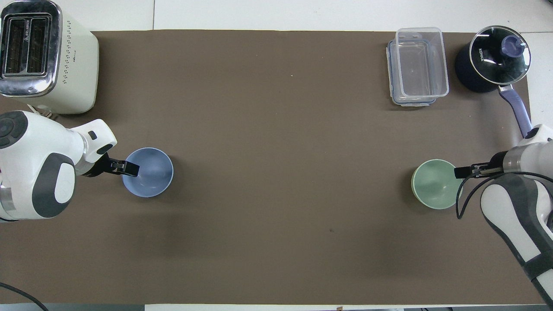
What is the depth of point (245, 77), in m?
0.887
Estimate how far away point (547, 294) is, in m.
0.408
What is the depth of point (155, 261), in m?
0.817
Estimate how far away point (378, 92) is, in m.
0.882
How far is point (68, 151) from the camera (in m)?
0.542
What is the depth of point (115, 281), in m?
0.813
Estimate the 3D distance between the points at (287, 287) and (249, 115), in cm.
49.7
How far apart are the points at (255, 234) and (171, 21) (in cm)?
69.0
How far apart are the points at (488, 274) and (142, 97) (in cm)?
110.0
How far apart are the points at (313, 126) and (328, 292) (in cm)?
46.7
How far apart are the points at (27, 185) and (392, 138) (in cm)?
83.8
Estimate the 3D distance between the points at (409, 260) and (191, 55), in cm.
86.3
